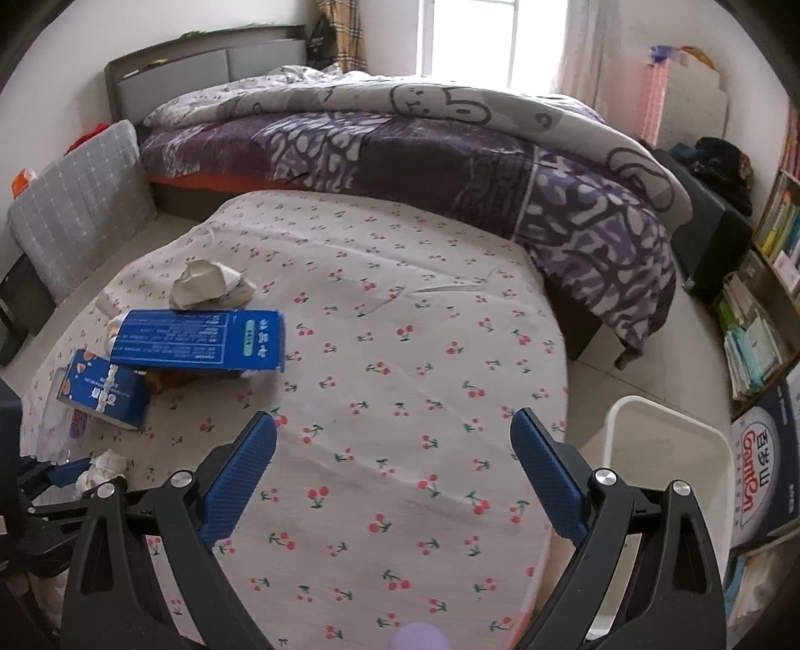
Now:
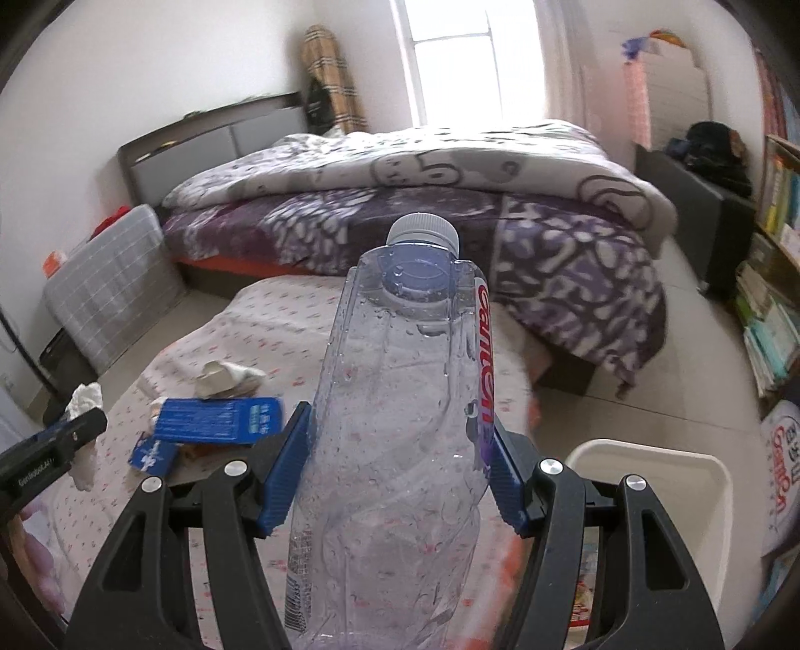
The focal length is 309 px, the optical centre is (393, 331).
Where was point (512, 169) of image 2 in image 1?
[545, 121]
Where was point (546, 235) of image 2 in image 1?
[580, 188]
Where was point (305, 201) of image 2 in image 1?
[309, 118]
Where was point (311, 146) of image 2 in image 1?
[308, 78]
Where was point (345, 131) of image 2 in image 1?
[344, 70]
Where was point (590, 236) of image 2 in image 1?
[621, 201]
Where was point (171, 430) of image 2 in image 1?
[134, 350]
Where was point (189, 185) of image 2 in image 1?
[175, 104]
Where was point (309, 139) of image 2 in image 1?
[306, 71]
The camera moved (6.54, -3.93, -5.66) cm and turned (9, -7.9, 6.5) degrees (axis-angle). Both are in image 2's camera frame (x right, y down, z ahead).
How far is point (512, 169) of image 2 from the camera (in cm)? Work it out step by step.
Match in image 1: (545, 121)
Lens distortion: too large to triangulate
Depth by eye ≈ 46.0 cm
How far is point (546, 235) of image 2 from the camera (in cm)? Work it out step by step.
Match in image 1: (580, 188)
Lens distortion: too large to triangulate
Depth by eye ≈ 37.9 cm
